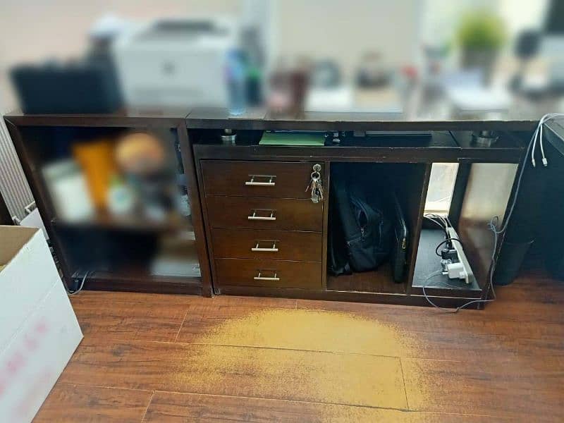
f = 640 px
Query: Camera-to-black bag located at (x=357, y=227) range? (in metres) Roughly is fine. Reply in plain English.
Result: Seen from the camera, the black bag located at (x=357, y=227) lies at a depth of 2.5 m.
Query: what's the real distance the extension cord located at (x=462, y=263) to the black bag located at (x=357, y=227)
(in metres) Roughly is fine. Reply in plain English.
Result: From the extension cord located at (x=462, y=263) to the black bag located at (x=357, y=227) it is 0.5 m.
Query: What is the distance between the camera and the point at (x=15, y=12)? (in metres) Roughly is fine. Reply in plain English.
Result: The depth of the point at (x=15, y=12) is 2.1 m.
